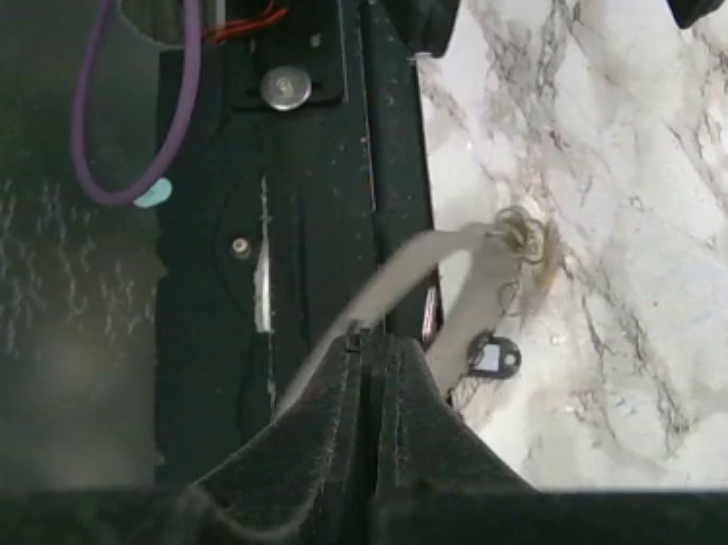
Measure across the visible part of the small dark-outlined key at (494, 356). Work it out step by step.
Physical size: about 2.8 cm
Opposite edges: (468, 356), (520, 356)
Apparent size = 520 - 468 = 52 px
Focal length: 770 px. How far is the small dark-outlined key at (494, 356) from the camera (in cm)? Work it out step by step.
Depth = focal length * physical size / apparent size = 770 * 2.8 / 52 = 41.5 cm
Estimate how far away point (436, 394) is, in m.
0.106
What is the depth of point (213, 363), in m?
0.407
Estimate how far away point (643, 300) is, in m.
0.409
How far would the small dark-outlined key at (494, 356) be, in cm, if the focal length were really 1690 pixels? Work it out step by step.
Depth = focal length * physical size / apparent size = 1690 * 2.8 / 52 = 91.0 cm
